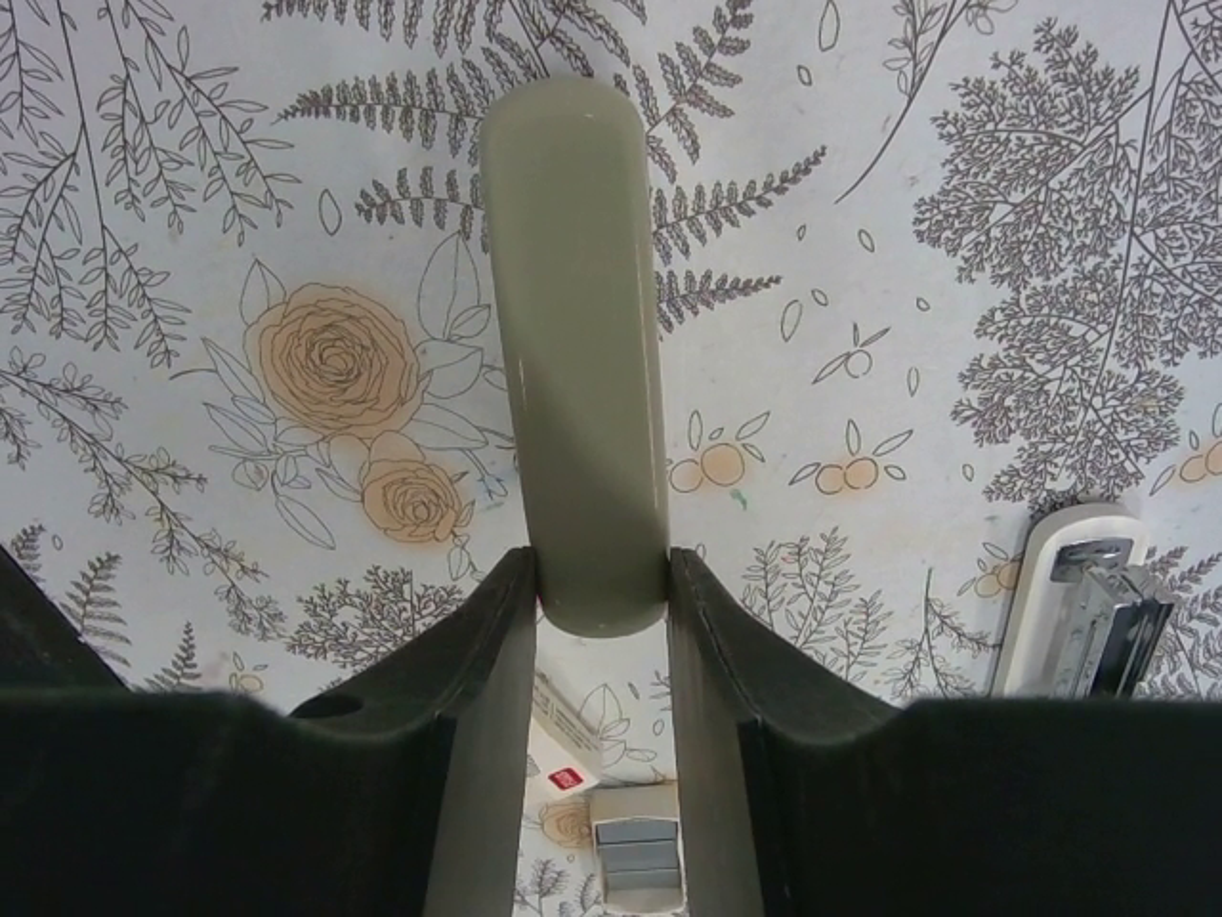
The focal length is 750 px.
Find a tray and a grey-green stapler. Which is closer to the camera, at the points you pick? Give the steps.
Tray: pixel (634, 841), depth ≈ 25.8 cm
Grey-green stapler: pixel (573, 344), depth ≈ 13.1 cm
Depths: 13.1 < 25.8
Closer: grey-green stapler
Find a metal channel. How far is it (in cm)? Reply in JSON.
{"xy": [1106, 629], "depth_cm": 18.5}
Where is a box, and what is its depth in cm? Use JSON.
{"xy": [564, 755], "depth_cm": 22.4}
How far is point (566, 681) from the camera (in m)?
0.233
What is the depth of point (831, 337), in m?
0.177
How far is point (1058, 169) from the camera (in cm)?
15.8
